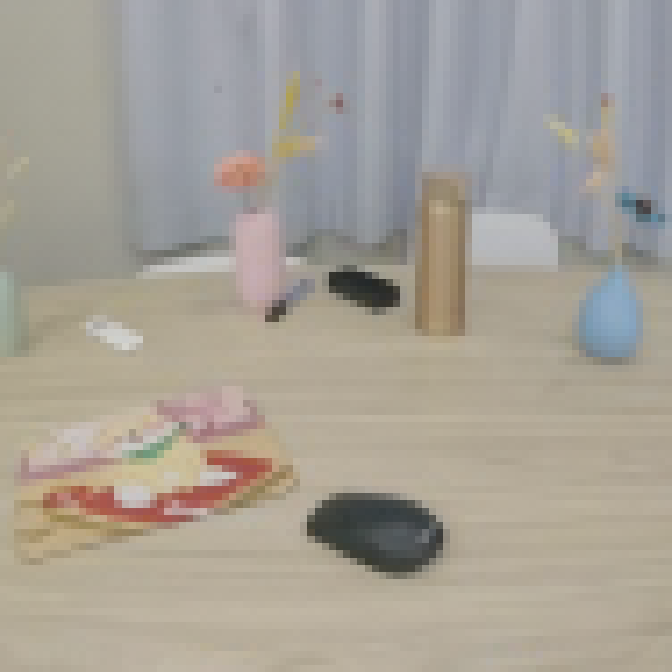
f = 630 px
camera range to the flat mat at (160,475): 22 inches
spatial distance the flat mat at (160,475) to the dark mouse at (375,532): 9 inches
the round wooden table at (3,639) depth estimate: 15 inches
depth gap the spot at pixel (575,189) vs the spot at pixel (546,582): 40 inches
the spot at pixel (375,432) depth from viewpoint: 24 inches
